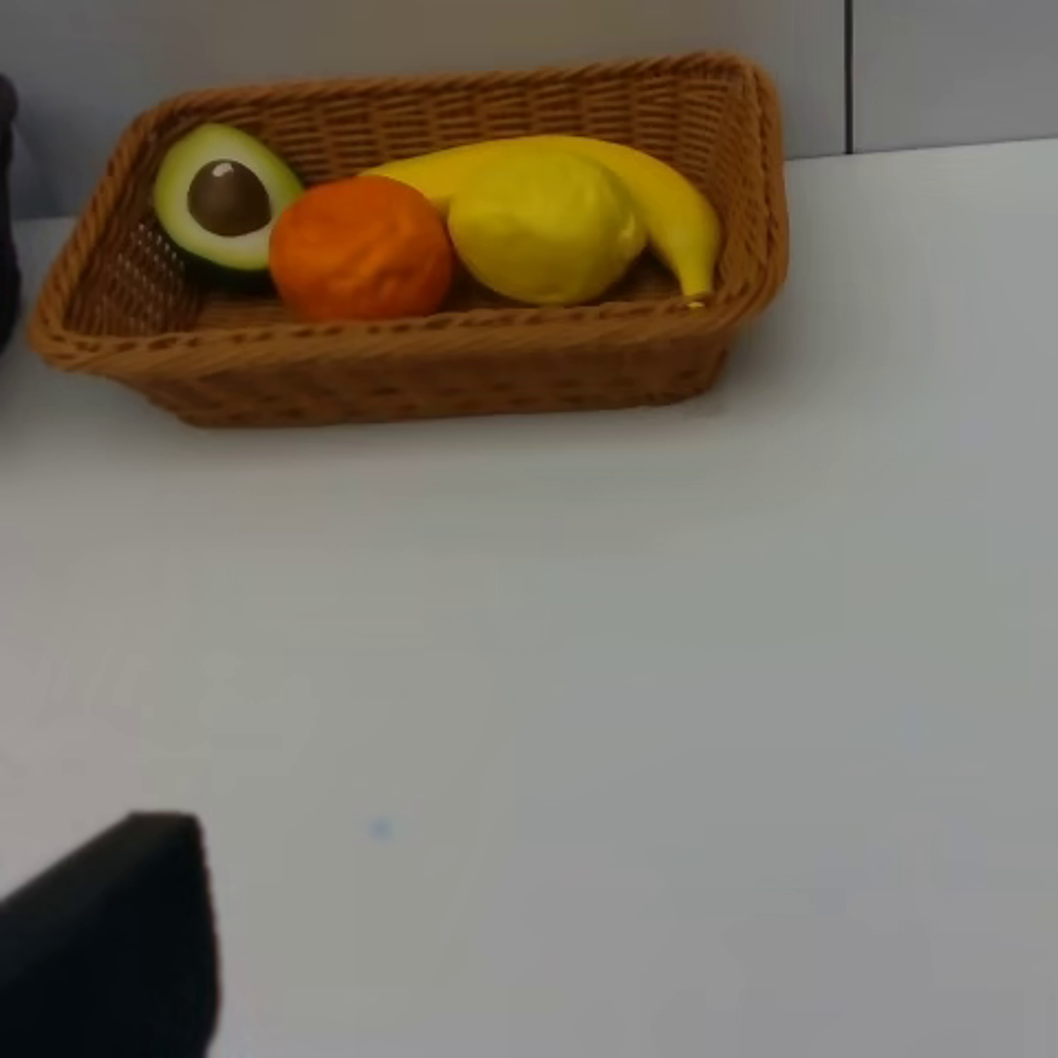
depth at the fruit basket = 56.3 cm
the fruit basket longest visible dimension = 29.6 cm
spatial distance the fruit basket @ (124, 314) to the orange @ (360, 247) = 11.0 cm
